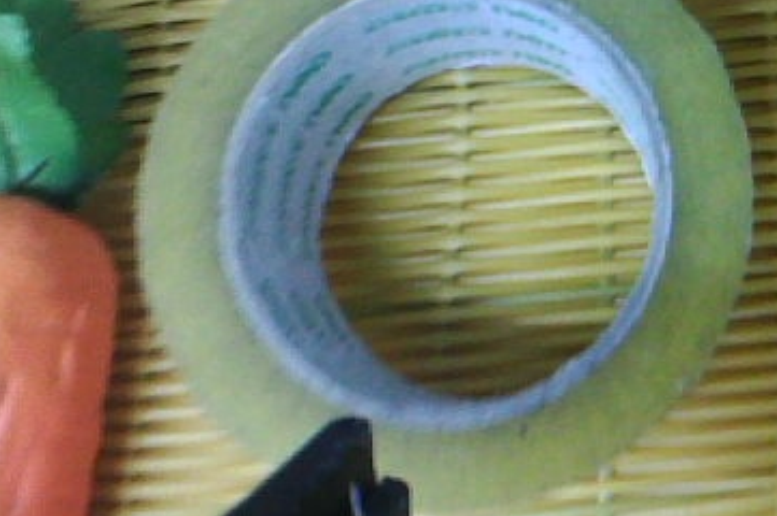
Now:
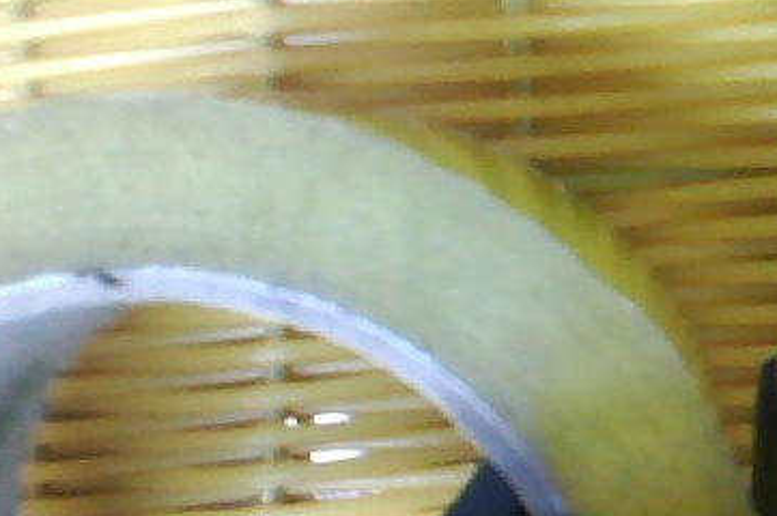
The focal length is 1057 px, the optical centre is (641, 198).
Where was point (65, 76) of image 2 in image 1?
hidden
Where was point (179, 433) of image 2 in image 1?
[395, 217]
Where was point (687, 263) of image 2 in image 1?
hidden
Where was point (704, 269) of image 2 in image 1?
hidden
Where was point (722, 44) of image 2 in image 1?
out of view
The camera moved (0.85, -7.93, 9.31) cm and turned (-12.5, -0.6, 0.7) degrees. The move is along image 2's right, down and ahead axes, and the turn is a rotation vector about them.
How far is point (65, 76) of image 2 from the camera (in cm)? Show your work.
Same point in image 1: hidden, so can't triangulate
Estimated depth ~ 14.1 cm
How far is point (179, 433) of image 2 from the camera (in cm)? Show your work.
Same point in image 1: (395, 217)
Lens distortion: small
Corrected for the turn = (395, 217) rotated by (12.5, 0.6, -0.7) degrees = (401, -13)
Parallax in y = -13 - 433 = -446 px
Pixels from centre = -13 - 198 = -211 px
Depth = (focal length * move down - pixels from centre * move ahead) / parallax = (1057 * (-7.93) - (-211) * 9.31) / (-446) = (-8382.01 - (-1964.41)) / (-446) = -6417.6 / (-446) = 14.4 cm
